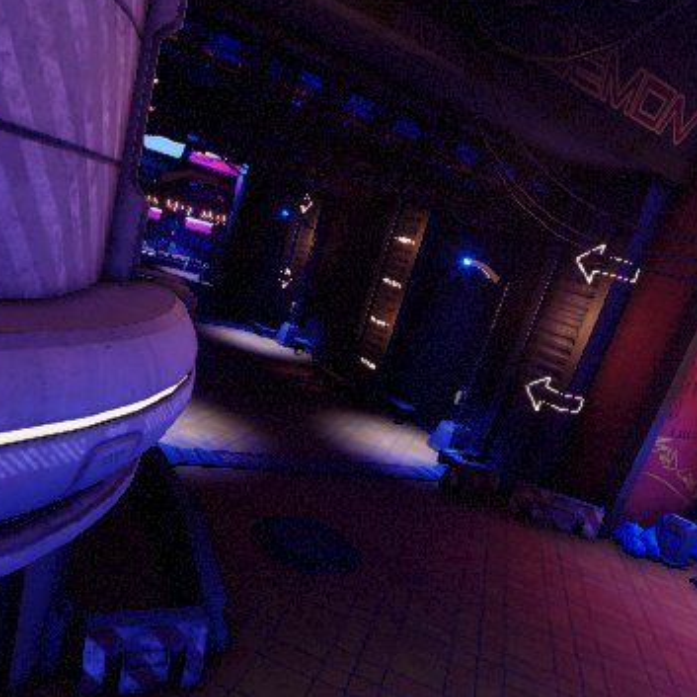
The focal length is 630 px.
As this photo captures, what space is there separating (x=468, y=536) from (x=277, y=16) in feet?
38.8

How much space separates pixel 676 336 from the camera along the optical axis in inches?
663

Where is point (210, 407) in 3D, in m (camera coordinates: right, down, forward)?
(-4.14, 1.84, 18.58)

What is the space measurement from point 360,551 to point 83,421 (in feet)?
31.2

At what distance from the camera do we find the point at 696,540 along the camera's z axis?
1703cm

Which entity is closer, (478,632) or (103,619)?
(103,619)

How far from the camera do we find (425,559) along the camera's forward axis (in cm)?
1278

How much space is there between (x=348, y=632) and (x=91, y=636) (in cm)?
423

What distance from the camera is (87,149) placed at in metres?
4.64

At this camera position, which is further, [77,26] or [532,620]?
[532,620]

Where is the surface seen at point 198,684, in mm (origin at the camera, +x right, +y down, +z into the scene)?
(-1893, 4233, 7319)

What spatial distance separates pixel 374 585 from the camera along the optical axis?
1110 centimetres

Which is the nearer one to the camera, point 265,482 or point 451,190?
point 265,482

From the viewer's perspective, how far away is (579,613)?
40.9 ft

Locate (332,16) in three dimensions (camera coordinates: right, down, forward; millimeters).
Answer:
(-335, -5937, 12730)

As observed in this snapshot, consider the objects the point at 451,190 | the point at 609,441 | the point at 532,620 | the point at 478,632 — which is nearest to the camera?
the point at 478,632

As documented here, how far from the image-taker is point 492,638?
34.4ft

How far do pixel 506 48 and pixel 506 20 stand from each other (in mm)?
2843

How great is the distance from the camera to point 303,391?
23.8 meters

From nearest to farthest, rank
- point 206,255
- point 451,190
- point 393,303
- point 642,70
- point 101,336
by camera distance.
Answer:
point 101,336
point 642,70
point 451,190
point 393,303
point 206,255

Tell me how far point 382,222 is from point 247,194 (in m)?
16.3

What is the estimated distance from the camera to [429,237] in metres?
25.2

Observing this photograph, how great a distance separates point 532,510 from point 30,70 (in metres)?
16.1
